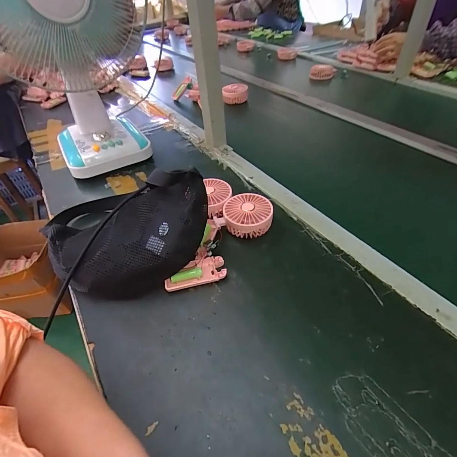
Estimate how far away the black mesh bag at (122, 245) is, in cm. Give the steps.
Endpoints: (52, 268), (207, 200)
Real span ≈ 25.7 cm
Apparent span = √((207 - 52)² + (268 - 200)²) = 169 px
Focal length ≈ 270 px
Depth = focal length · real span / apparent span = 270 · 25.7 / 169 = 41.1 cm
